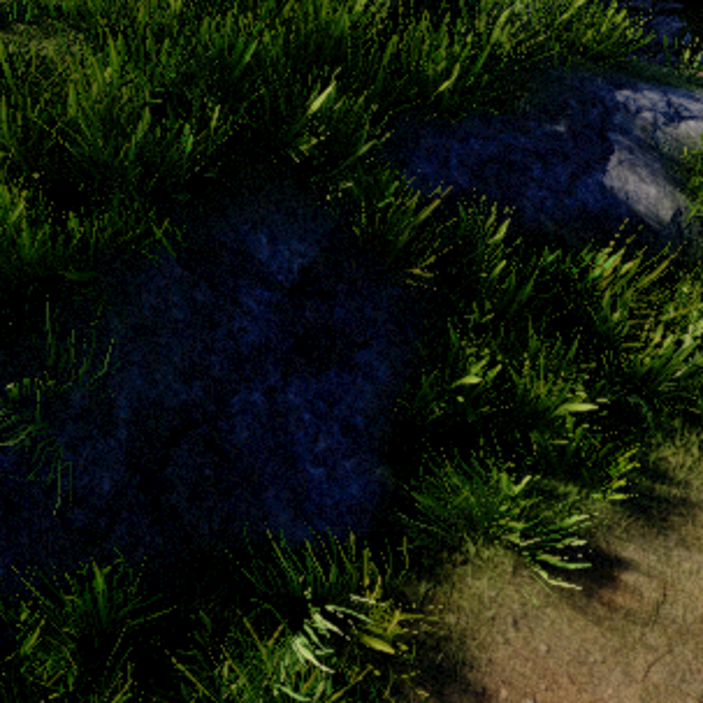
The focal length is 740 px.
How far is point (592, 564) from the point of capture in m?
5.63

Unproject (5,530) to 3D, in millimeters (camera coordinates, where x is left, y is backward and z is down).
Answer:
(2285, -4727, 1166)

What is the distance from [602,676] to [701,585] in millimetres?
994

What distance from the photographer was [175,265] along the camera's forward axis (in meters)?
5.48

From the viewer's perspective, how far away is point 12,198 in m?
4.88

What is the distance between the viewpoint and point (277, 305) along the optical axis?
229 inches

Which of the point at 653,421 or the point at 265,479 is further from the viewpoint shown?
the point at 653,421

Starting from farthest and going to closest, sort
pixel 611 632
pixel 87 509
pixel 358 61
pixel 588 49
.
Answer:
1. pixel 588 49
2. pixel 358 61
3. pixel 611 632
4. pixel 87 509

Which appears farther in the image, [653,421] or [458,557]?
[653,421]

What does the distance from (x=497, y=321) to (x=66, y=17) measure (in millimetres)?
4566

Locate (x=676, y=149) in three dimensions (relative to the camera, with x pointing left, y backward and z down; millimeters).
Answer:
(-3344, -8351, -2191)

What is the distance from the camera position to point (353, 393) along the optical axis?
5909 mm

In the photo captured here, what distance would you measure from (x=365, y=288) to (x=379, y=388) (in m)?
0.84

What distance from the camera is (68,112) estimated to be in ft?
17.4

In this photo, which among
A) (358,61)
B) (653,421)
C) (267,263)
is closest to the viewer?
(267,263)

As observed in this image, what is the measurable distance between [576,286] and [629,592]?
8.67ft

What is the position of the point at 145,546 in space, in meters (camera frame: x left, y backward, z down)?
(1.44, -5.09, 1.31)

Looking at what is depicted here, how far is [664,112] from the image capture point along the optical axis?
8654 millimetres

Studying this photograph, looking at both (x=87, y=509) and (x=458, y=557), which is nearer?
(x=87, y=509)

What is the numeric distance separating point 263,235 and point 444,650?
3188mm

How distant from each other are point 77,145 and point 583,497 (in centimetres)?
462

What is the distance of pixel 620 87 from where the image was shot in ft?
28.4

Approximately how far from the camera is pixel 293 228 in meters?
6.08
